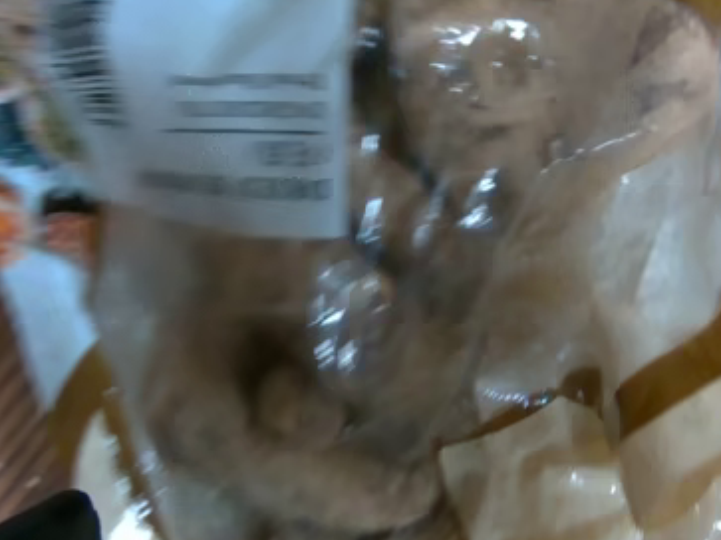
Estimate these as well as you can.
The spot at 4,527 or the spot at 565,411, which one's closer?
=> spot at 4,527
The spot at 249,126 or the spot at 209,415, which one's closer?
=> spot at 249,126
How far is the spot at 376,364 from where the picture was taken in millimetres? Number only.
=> 87
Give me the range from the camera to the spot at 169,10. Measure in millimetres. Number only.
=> 77
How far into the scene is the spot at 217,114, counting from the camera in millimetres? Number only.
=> 72
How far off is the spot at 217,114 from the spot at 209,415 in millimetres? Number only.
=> 46
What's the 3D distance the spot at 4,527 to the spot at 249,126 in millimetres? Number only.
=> 56
